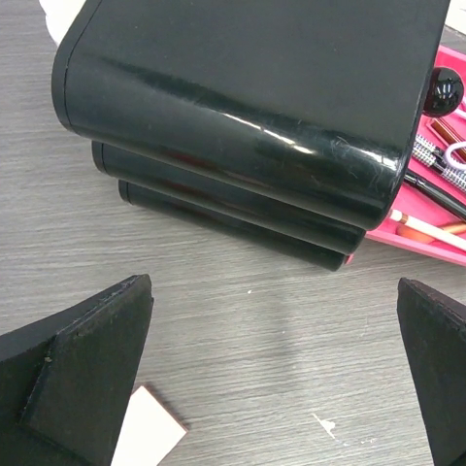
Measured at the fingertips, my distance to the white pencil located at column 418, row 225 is 190 millimetres.
